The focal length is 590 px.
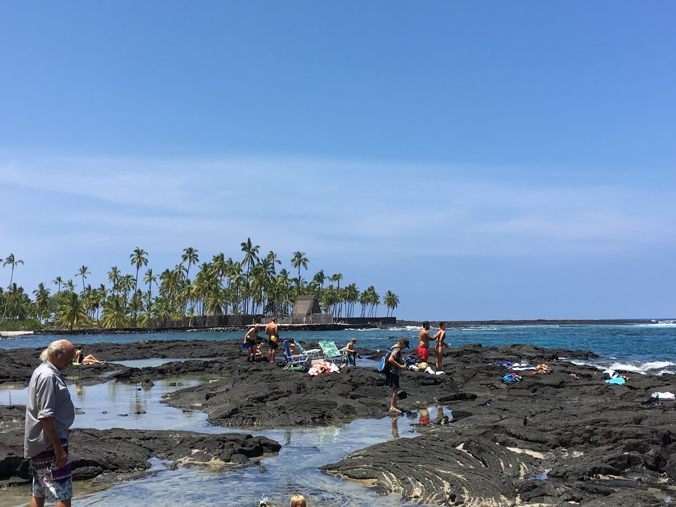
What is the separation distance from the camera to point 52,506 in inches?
320

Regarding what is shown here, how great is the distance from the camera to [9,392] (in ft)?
69.4

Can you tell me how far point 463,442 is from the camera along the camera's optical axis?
1077 cm

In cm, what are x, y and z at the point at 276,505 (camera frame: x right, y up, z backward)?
(-83, -341, -799)

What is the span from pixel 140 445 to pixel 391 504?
546cm

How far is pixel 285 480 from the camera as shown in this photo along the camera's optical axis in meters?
9.30

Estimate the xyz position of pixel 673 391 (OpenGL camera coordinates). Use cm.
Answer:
(1017, -417, -1792)

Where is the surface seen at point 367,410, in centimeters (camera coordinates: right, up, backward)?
(79, -418, -1575)

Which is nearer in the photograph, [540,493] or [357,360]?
[540,493]

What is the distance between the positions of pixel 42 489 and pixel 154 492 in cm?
310

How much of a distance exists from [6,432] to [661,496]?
35.9 feet

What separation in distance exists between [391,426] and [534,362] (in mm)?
19196

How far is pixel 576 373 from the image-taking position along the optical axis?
23.8 metres

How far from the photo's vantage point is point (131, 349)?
148ft

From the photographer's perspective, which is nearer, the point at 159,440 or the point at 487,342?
the point at 159,440

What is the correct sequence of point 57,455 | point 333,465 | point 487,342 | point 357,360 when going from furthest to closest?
point 487,342
point 357,360
point 333,465
point 57,455

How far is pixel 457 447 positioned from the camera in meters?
10.7

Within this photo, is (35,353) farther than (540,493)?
Yes

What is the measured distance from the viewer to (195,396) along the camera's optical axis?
18.4 m

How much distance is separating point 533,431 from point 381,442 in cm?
302

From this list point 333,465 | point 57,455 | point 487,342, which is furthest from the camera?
point 487,342

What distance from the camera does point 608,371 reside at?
895 inches

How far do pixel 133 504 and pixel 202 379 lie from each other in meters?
17.1
